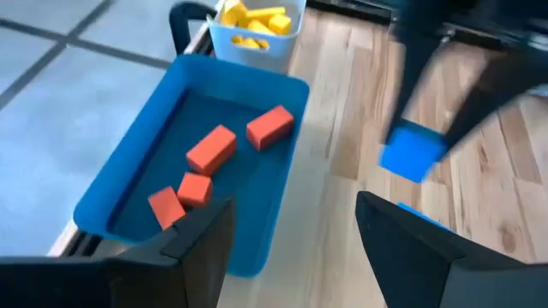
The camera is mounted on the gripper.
[INFO] the spot at x=229, y=120 z distance from camera: 404mm.
[INFO] distance camera to the spot at x=360, y=217: 101mm.
[INFO] the spot at x=181, y=75 depth estimate: 392mm.
[INFO] farther from viewpoint the spot at x=509, y=177 vs the spot at x=524, y=113: The spot at x=524, y=113.
[INFO] the spot at x=225, y=245 z distance from camera: 90mm.
